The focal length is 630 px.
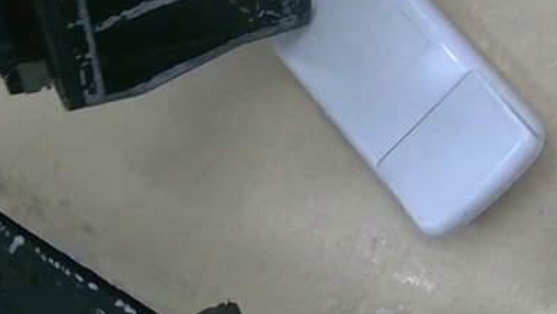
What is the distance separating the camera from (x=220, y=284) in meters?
0.28

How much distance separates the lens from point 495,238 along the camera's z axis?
0.21m

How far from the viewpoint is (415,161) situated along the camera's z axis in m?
0.21

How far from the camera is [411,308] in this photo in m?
0.23

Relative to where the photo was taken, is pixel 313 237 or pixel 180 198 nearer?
pixel 313 237

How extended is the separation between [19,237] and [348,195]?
0.19 m

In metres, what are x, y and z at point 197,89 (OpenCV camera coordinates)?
(-0.033, -0.028, 0.283)

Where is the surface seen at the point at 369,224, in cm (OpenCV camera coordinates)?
(3.5, 2.6, 23.8)

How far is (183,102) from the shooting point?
287mm

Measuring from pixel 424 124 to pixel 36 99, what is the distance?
20.8 centimetres

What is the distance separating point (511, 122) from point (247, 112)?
0.379ft

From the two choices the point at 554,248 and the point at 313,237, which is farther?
the point at 313,237

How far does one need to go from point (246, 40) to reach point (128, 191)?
119 mm

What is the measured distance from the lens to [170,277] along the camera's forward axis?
294mm

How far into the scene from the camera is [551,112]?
200 mm

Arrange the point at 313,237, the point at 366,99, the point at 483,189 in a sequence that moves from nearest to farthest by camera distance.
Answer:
the point at 483,189, the point at 366,99, the point at 313,237

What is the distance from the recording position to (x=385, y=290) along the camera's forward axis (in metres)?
0.23

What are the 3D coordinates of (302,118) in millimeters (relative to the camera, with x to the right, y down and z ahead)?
(10, -15, 254)

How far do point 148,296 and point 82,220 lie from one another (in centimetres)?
5.1

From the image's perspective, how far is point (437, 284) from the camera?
223 mm

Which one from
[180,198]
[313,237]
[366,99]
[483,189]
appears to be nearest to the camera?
[483,189]

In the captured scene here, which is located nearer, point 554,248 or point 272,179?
point 554,248
